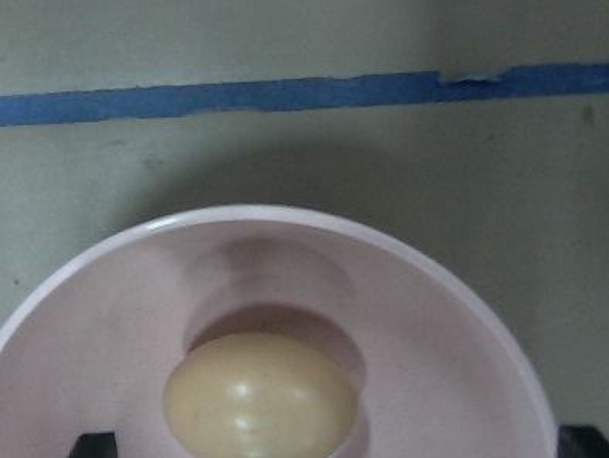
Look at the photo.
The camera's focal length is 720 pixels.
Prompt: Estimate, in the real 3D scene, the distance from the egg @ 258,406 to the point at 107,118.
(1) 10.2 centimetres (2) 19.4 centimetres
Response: (1)

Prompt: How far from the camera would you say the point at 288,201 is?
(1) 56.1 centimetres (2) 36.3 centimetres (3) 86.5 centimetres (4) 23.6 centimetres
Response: (4)

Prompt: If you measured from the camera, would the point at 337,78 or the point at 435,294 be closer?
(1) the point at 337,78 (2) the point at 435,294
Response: (2)

